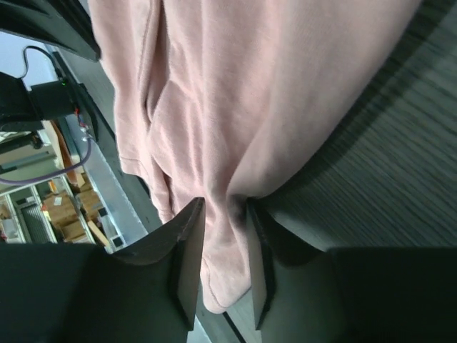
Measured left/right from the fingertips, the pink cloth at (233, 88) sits 0.004m to the right.
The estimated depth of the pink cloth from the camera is 0.114m.
